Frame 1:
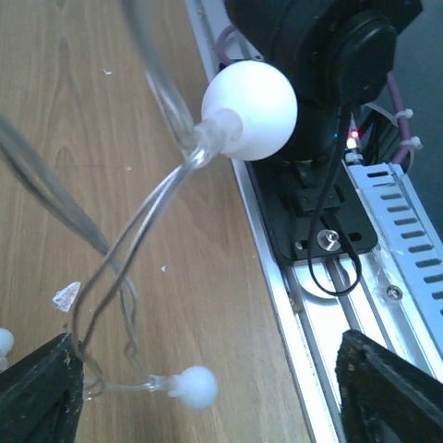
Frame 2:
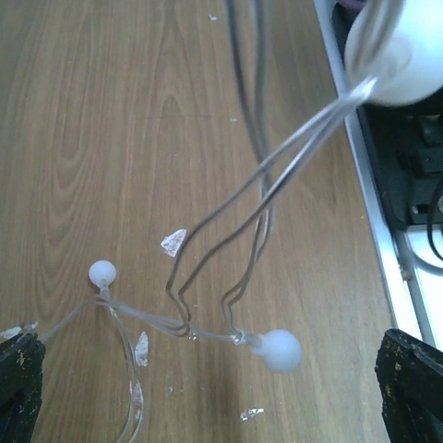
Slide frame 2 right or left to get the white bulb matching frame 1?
left
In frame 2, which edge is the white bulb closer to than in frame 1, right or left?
right
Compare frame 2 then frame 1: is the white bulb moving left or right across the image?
left
